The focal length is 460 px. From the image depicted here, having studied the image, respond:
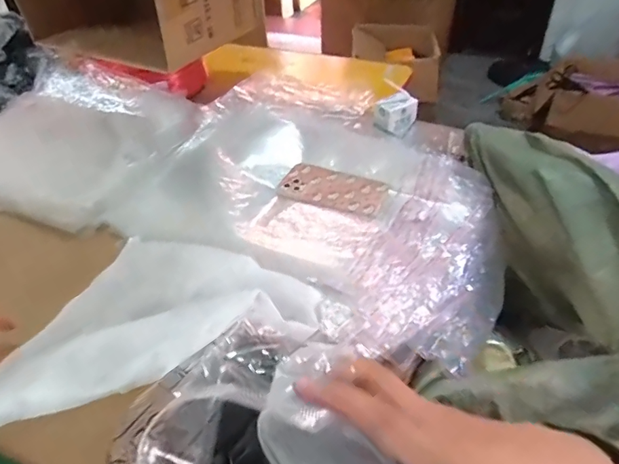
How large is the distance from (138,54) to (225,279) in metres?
0.53

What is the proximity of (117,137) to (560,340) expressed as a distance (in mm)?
823

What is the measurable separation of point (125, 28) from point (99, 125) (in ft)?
0.59

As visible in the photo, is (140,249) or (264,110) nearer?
(140,249)

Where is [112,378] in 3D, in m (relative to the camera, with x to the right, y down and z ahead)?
(-0.156, 0.116, 0.362)

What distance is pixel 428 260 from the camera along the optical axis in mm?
590

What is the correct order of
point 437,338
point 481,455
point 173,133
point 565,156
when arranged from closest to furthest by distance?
point 481,455 → point 437,338 → point 565,156 → point 173,133

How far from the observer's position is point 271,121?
2.677ft

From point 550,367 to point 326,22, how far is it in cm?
204.5

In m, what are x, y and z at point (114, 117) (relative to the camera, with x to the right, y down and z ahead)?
(-0.362, -0.213, 0.851)

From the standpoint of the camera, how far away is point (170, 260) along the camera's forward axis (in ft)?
1.82

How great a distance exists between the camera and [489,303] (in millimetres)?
593

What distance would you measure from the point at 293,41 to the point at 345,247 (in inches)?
77.44

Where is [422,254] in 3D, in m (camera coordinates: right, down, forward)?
(0.147, 0.029, 0.596)

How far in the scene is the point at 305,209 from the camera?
0.65 meters

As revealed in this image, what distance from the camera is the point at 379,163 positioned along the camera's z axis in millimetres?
696

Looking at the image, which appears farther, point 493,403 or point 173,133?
point 173,133

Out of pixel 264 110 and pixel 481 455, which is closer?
pixel 481 455

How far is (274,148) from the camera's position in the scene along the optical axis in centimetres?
76.6

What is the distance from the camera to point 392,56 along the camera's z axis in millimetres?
2033

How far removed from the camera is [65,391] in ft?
1.26

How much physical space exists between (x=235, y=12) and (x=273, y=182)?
1.315 ft

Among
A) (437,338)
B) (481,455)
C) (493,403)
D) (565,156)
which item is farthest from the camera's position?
(565,156)
